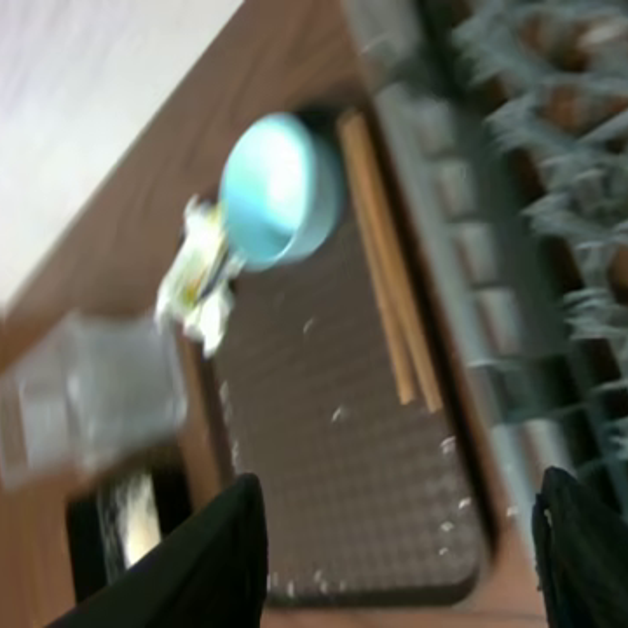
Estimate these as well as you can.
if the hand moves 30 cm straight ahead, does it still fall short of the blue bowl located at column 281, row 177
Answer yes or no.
Yes.

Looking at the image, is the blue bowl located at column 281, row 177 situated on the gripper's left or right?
Left.

